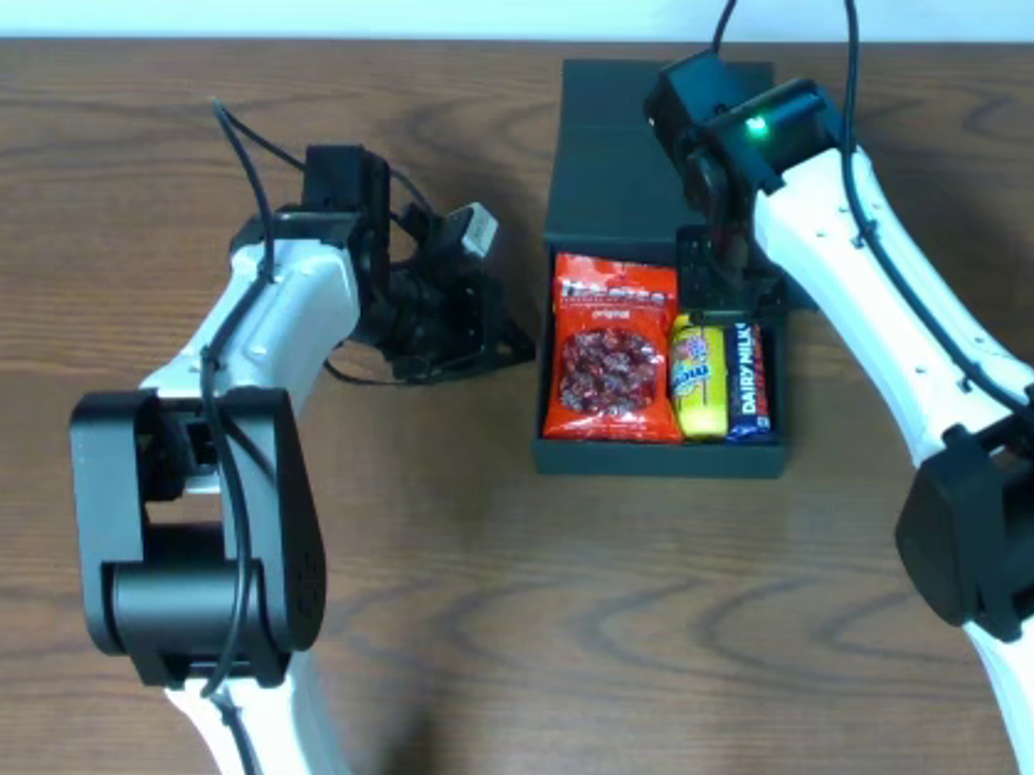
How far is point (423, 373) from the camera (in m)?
0.855
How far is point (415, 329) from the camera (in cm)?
79.6
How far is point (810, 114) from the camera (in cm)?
61.2
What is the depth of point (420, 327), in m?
0.798
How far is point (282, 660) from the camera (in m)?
0.534
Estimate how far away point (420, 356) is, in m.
0.823
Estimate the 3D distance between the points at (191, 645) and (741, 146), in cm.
37.0
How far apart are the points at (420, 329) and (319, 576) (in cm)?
28.4
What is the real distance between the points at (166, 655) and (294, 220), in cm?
28.5
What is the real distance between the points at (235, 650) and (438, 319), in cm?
34.3
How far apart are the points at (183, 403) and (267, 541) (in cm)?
7.6
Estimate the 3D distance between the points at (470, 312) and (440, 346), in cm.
3.3
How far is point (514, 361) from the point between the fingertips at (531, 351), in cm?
3.4
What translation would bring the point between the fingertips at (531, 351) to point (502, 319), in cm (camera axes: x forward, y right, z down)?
-3.9, -1.8, -2.2
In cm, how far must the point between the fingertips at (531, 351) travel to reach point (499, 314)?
5.4
